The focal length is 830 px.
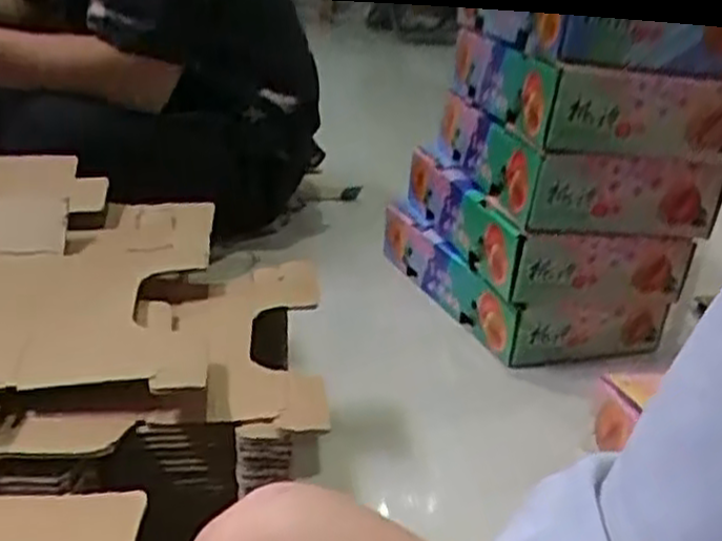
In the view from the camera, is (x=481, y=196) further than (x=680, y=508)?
Yes

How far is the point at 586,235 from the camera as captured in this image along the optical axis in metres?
1.015

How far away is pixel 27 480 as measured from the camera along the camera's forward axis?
50.2 cm

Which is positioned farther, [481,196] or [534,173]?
[481,196]

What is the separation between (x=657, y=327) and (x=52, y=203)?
31.19 inches

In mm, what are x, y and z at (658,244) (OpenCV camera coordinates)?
(374, -33, 1036)

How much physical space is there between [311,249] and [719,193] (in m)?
0.727

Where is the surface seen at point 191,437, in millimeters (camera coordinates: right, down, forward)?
(-120, 119, 588)

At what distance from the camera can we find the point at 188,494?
59.9 centimetres

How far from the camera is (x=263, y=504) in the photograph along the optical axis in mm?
393

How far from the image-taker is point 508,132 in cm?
109.2

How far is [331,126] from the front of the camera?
186.2 centimetres

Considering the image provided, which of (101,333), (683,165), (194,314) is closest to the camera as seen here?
(194,314)

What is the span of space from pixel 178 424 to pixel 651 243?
0.678 metres

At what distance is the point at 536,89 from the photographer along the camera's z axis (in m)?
0.992

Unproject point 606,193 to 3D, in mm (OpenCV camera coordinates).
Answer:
(296, -92, 995)

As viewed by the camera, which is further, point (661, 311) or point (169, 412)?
point (661, 311)

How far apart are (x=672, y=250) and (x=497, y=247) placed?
0.719 ft

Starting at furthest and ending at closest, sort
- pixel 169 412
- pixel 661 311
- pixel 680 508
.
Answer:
pixel 661 311
pixel 169 412
pixel 680 508

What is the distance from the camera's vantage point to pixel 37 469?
1.657 feet

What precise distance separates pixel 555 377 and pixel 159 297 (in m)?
0.544

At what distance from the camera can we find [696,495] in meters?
0.232

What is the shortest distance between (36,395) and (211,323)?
0.244 metres
